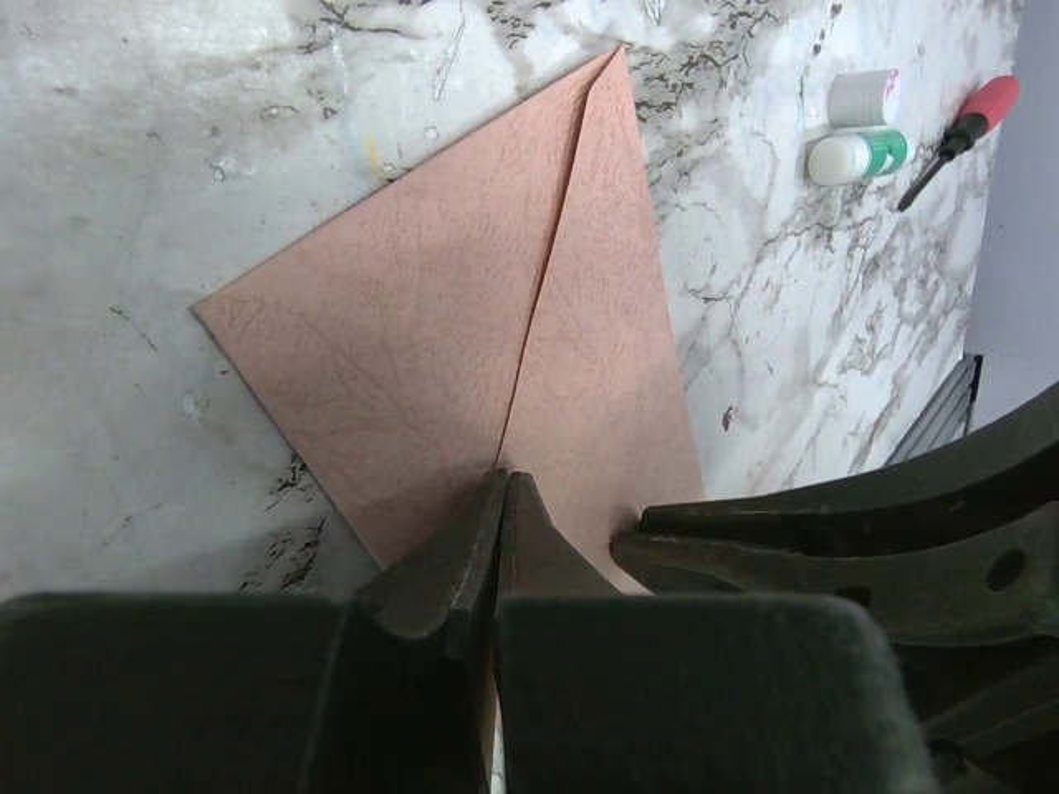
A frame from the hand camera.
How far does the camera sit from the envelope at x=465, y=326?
135 mm.
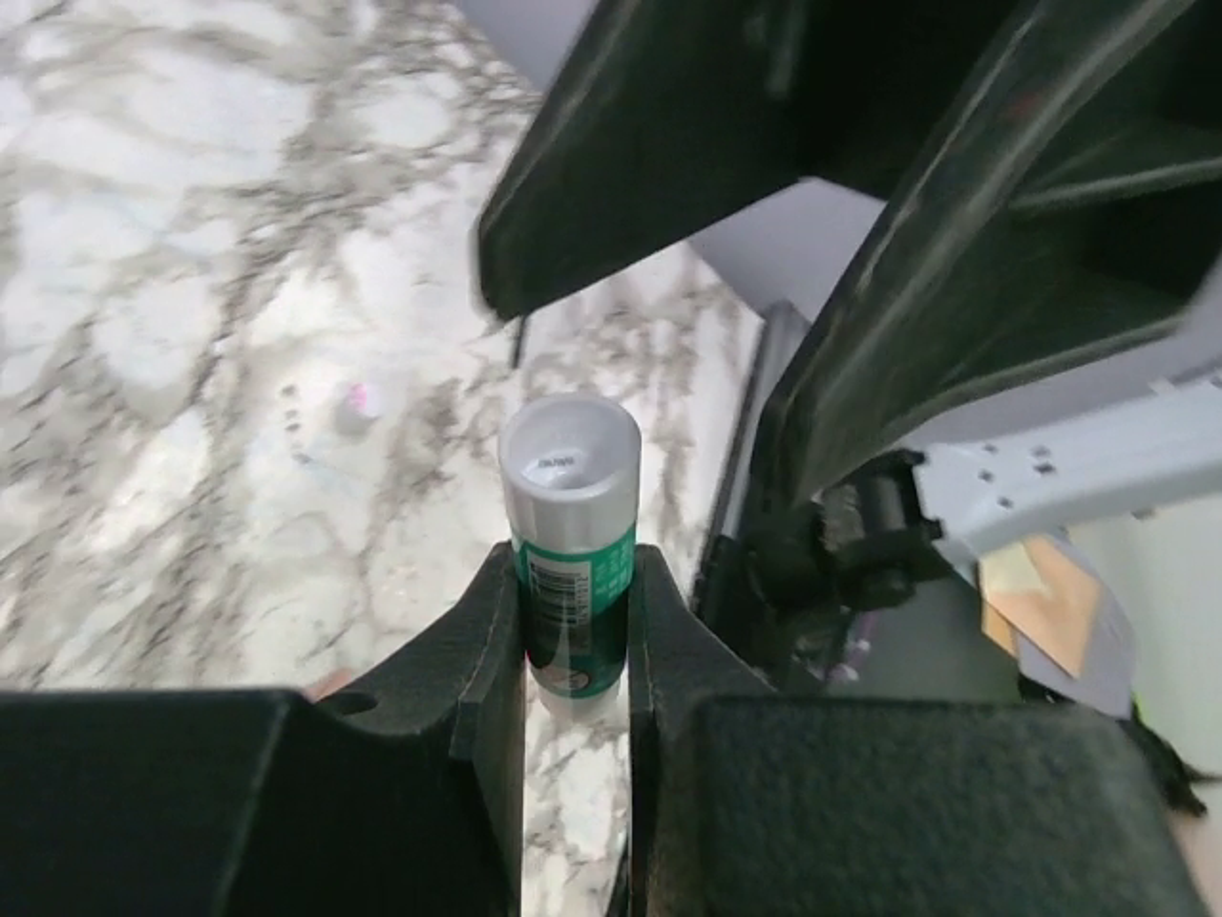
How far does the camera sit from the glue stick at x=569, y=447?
103 mm.
